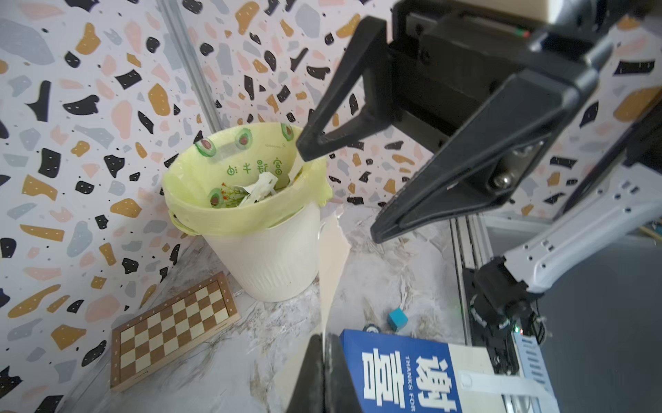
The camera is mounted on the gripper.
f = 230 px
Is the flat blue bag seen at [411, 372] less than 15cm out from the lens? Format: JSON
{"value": false}
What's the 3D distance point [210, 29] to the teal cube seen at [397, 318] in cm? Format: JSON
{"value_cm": 75.0}
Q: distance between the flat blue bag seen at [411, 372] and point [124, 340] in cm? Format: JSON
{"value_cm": 55.9}
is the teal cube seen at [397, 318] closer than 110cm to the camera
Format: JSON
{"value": true}
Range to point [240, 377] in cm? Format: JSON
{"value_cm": 44.5}
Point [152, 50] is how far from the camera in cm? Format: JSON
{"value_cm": 52.4}
